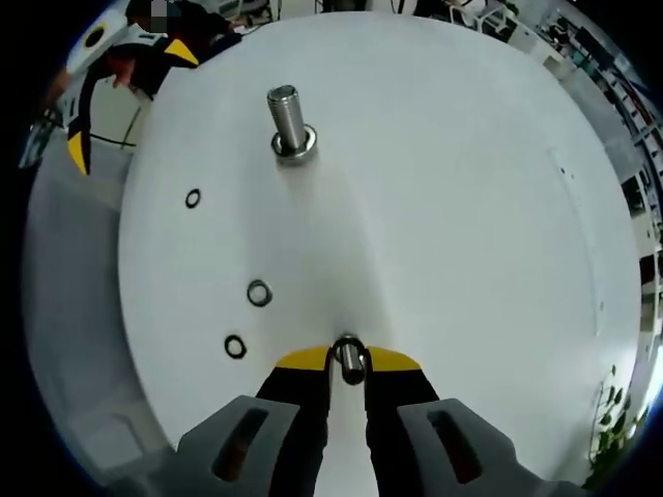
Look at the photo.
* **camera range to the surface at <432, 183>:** 16.4 centimeters
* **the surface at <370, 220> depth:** 15.7 centimeters
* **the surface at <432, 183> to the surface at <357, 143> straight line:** 7.1 centimeters
